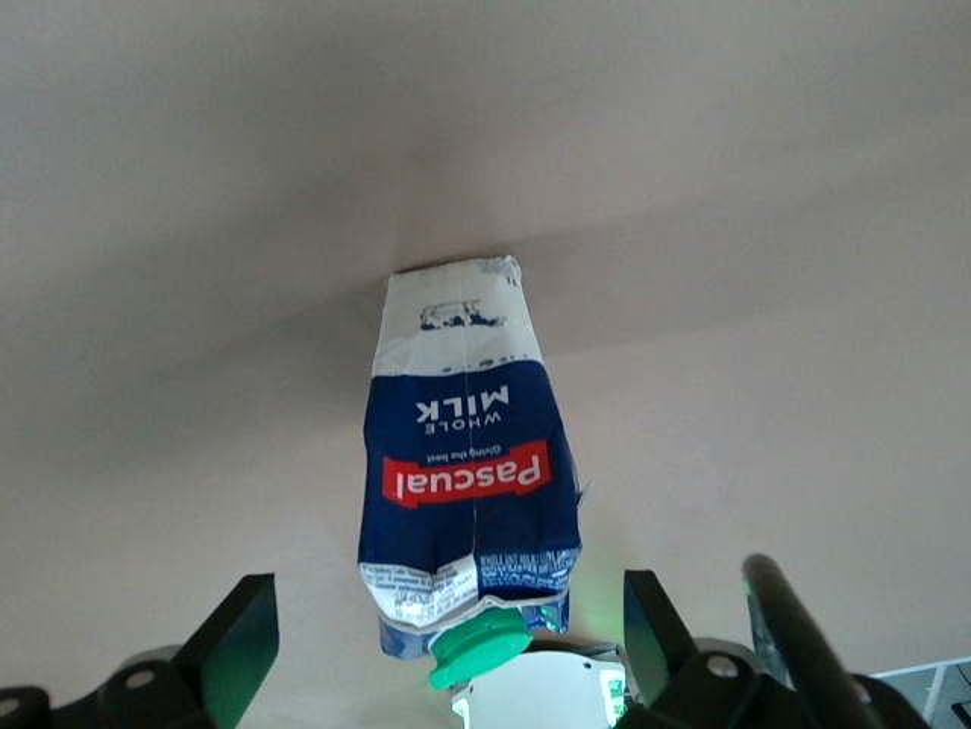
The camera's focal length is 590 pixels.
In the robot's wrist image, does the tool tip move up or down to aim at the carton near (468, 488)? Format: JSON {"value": "up"}
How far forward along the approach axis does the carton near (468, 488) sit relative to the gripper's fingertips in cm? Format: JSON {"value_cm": 2.4}
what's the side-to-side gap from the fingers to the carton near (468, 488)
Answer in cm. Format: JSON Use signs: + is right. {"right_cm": 0.4}
